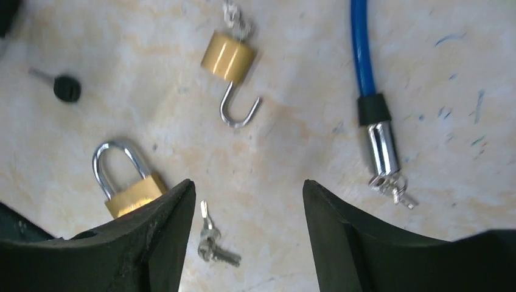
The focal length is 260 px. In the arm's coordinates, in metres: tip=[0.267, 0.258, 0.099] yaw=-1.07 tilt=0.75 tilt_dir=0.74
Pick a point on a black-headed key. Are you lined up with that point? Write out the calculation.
Black-headed key: at (66, 87)
Where the gripper would land if lowered vertically: (273, 157)
Offset right in the picture ≈ -0.203 m
Offset up in the picture ≈ 0.061 m
Picture right, in the arm's axes = (cos(yaw), sin(yaw)) = (cos(-1.07), sin(-1.07)) = (0.480, -0.877)
Picture up, in the arm's axes = (-sin(yaw), cos(yaw)) = (0.877, 0.480)
Move = offset right * picture right + offset up * picture up = -0.203 * (0.480, -0.877) + 0.061 * (0.877, 0.480) = (-0.044, 0.207) m
Target = tip + move = (0.267, 0.258) + (-0.044, 0.207) = (0.223, 0.465) m
Length of the move = sqrt((-0.044)^2 + 0.207^2) = 0.212 m
Lined up (within 0.02 m)? 0.212 >= 0.02, so no
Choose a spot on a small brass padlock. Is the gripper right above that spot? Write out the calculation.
Small brass padlock: at (229, 56)
Where the gripper would land if lowered vertically: (273, 157)
Offset right in the picture ≈ -0.033 m
Offset up in the picture ≈ 0.083 m
Picture right, in the arm's axes = (cos(yaw), sin(yaw)) = (cos(-1.07), sin(-1.07)) = (0.480, -0.877)
Picture up, in the arm's axes = (-sin(yaw), cos(yaw)) = (0.877, 0.480)
Move = offset right * picture right + offset up * picture up = -0.033 * (0.480, -0.877) + 0.083 * (0.877, 0.480) = (0.057, 0.069) m
Target = tip + move = (0.267, 0.258) + (0.057, 0.069) = (0.324, 0.327) m
Length of the move = sqrt(0.057^2 + 0.069^2) = 0.089 m
Lined up (within 0.02 m)? 0.089 >= 0.02, so no
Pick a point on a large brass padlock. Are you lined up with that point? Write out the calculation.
Large brass padlock: at (128, 184)
Where the gripper would land if lowered vertically: (273, 157)
Offset right in the picture ≈ -0.149 m
Offset up in the picture ≈ -0.036 m
Picture right, in the arm's axes = (cos(yaw), sin(yaw)) = (cos(-1.07), sin(-1.07)) = (0.480, -0.877)
Picture up, in the arm's axes = (-sin(yaw), cos(yaw)) = (0.877, 0.480)
Move = offset right * picture right + offset up * picture up = -0.149 * (0.480, -0.877) + (-0.036) * (0.877, 0.480) = (-0.103, 0.113) m
Target = tip + move = (0.267, 0.258) + (-0.103, 0.113) = (0.164, 0.371) m
Length of the move = sqrt((-0.103)^2 + 0.113^2) = 0.153 m
Lined up (within 0.02 m)? 0.153 >= 0.02, so no
